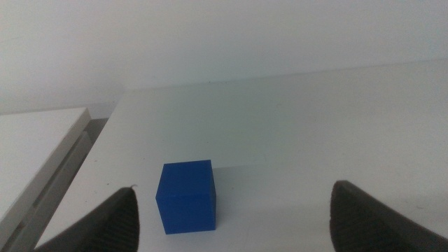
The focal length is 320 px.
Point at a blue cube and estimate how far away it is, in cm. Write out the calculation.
Position in the image: (187, 196)
Opposite edges: (182, 162), (189, 231)
Apparent span = sqrt((189 - 182)^2 + (231 - 162)^2) = 69 px
True span: about 6.7 cm
Distance from the camera = focal length * true span / apparent span = 320 * 6.7 / 69 = 31.1 cm
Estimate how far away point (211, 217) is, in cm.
30.3
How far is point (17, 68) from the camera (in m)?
0.60
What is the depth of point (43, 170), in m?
0.43
